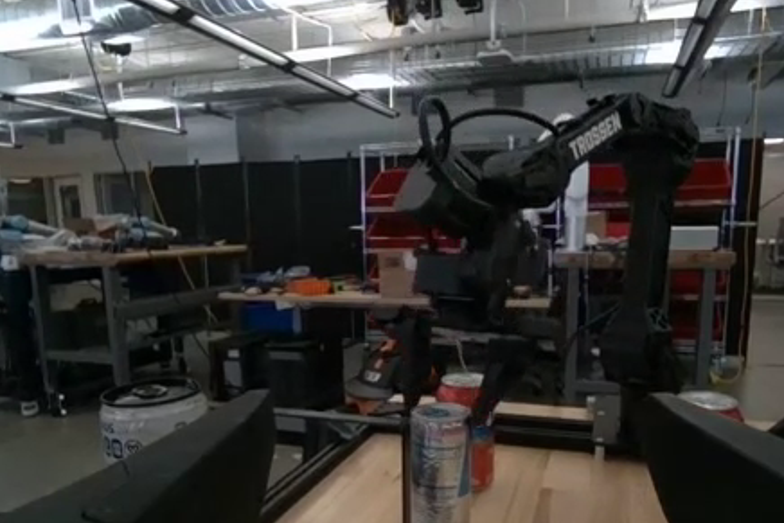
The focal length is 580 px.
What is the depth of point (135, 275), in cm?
371.8
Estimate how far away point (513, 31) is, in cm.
423.1
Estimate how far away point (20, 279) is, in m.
3.154
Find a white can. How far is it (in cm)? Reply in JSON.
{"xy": [151, 407], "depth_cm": 31.4}
